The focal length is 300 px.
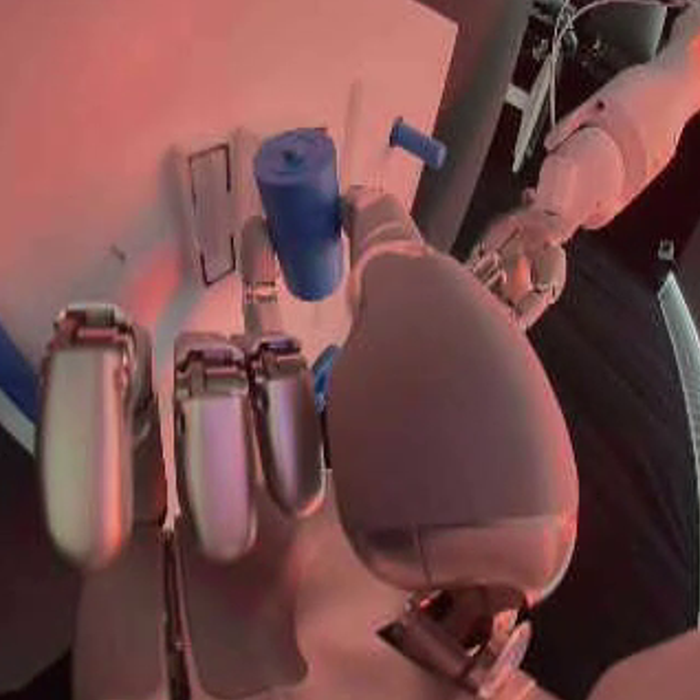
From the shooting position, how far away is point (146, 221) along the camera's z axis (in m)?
0.102

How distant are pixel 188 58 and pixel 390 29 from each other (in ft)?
0.480

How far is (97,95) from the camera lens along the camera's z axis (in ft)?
0.201

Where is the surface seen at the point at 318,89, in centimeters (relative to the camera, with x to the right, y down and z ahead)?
(-1.6, -11.6, 13.8)

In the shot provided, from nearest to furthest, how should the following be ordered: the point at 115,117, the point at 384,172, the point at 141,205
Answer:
the point at 115,117 → the point at 141,205 → the point at 384,172

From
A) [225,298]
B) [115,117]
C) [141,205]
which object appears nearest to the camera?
[115,117]

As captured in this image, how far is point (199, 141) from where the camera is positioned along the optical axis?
0.104 metres

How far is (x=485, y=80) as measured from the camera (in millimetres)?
348

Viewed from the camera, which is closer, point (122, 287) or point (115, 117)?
point (115, 117)

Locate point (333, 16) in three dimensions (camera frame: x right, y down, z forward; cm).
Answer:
(-0.6, -14.2, 11.7)

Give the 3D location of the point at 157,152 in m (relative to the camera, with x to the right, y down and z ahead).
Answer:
(-0.077, -0.061, 0.091)

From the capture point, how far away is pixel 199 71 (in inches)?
3.39

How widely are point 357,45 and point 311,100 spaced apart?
0.151ft

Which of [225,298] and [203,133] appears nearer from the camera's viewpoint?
[203,133]

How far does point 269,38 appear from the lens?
0.100 meters

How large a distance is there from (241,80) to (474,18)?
0.307 metres

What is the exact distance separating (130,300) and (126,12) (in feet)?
0.320

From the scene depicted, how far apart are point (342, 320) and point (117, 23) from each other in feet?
0.960

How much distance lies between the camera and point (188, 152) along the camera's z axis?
102 mm

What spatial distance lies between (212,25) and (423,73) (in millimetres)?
202

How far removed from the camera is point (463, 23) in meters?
0.219

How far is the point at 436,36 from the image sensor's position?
0.197 meters

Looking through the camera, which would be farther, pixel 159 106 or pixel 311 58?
pixel 311 58
